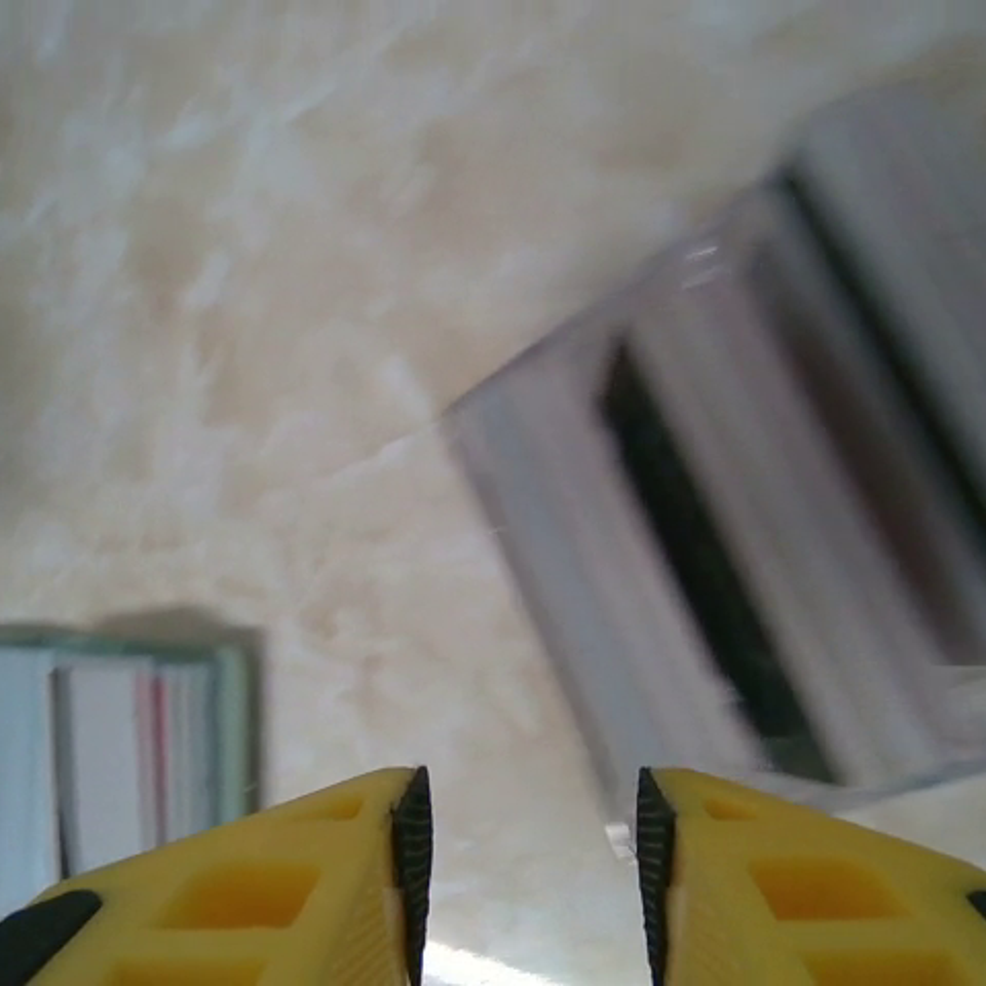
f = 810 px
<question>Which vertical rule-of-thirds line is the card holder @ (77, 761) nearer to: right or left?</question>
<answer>Left.</answer>
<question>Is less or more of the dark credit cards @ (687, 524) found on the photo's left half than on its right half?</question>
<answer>Less.</answer>
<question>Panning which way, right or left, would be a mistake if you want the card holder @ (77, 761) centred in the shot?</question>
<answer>Right.</answer>
